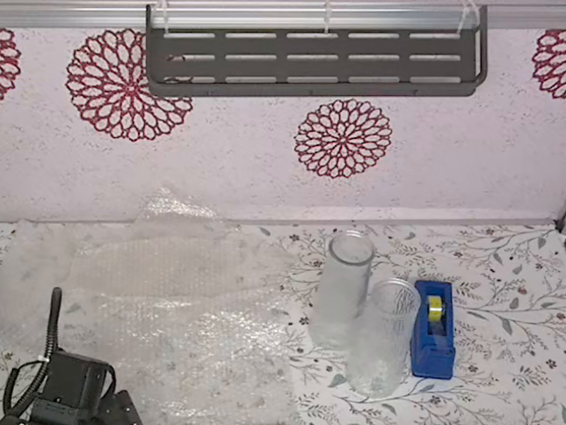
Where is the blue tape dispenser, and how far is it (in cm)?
(432, 351), 98.1 cm
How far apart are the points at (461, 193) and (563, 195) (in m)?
0.195
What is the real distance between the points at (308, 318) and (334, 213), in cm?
27.0
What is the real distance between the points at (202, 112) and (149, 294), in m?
0.320
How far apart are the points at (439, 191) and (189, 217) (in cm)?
47.6
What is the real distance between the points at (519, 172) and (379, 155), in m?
0.267
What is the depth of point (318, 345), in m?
1.060
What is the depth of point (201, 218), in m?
1.235
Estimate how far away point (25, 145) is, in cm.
114.2
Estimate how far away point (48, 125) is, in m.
1.109
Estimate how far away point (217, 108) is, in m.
1.098
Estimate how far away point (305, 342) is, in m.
1.071
